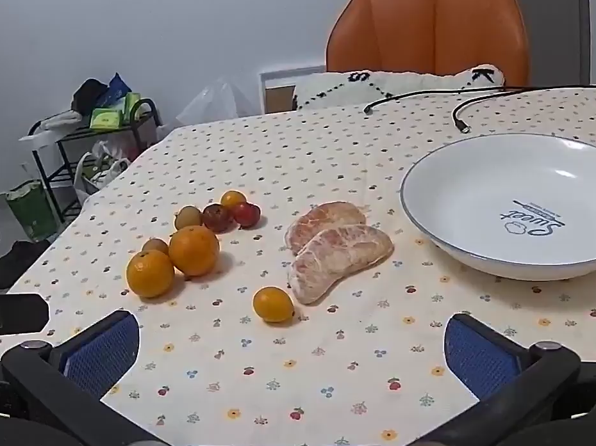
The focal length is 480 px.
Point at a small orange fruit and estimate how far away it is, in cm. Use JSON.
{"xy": [195, 244], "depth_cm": 37.3}
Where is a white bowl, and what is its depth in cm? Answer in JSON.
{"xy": [526, 207], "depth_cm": 37.2}
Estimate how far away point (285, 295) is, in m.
0.319
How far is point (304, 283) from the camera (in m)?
0.332
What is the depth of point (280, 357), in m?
0.291
